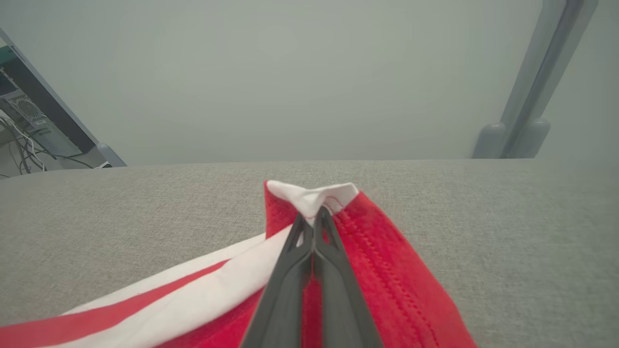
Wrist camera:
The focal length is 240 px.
Find the depth of point 257,189.
(a) 10.4 cm
(b) 35.6 cm
(c) 19.3 cm
(d) 5.7 cm

(c) 19.3 cm

How far is point 395,204 from where the picture was taken?
(a) 15.5 cm
(b) 26.3 cm

(a) 15.5 cm

What is the distance between the camera and point 536,233?
(a) 12.4 cm
(b) 19.0 cm
(c) 44.8 cm
(d) 29.2 cm

(a) 12.4 cm

Point 473,296 — depth?
(a) 44.3 cm
(b) 10.8 cm
(c) 5.3 cm
(d) 21.8 cm

(b) 10.8 cm

